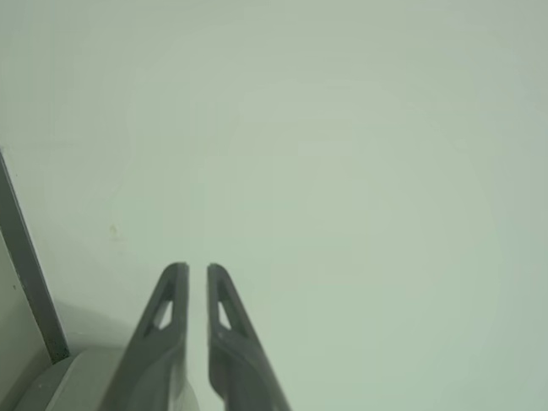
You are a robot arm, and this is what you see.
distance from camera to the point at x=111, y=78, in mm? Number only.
554
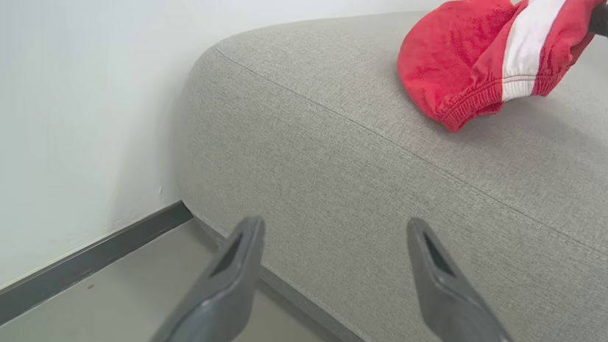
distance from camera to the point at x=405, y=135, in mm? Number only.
324
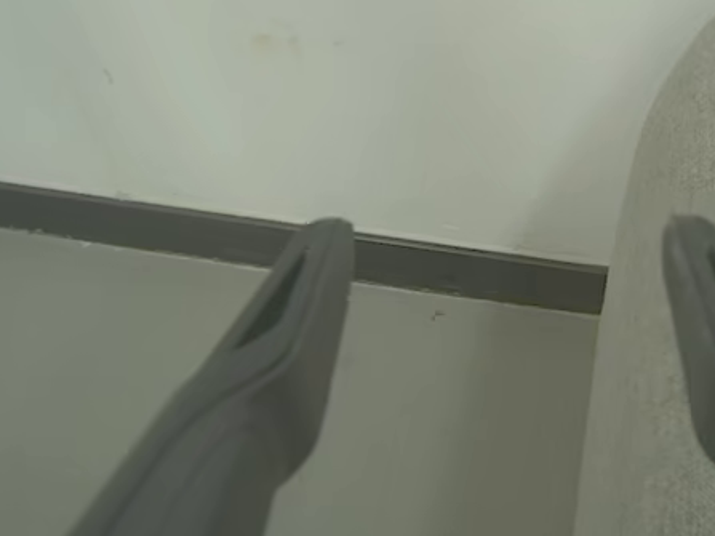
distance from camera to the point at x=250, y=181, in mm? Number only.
585
